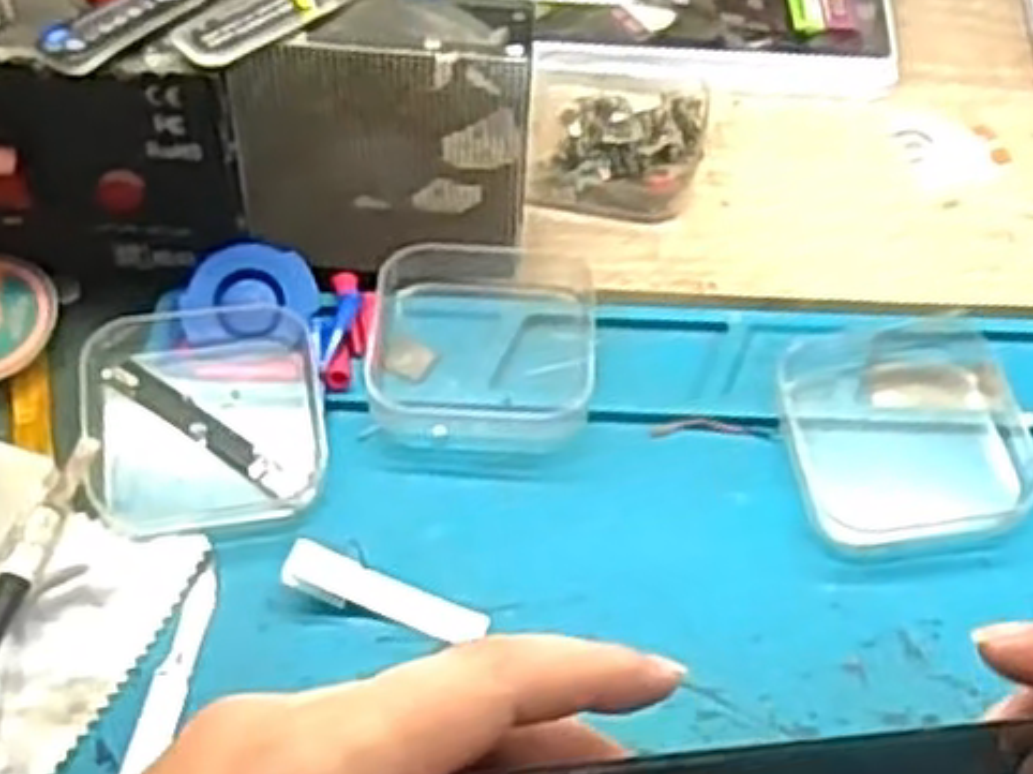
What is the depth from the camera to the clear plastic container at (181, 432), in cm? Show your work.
Opposite edges: (79, 424), (327, 426)
Physical size parallel to the image plane: about 6.7 cm
Apparent size = sqrt((327 - 79)^2 + (426 - 424)^2) = 248 px
Focal length: about 1470 px
Depth = focal length * physical size / apparent size = 1470 * 6.7 / 248 = 39.7 cm
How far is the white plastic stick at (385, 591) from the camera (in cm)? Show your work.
Opposite edges: (287, 554), (482, 638)
Physical size parallel to the image plane: about 5.3 cm
Apparent size = sqrt((482 - 287)^2 + (638 - 554)^2) = 212 px
Depth = focal length * physical size / apparent size = 1470 * 5.3 / 212 = 36.8 cm
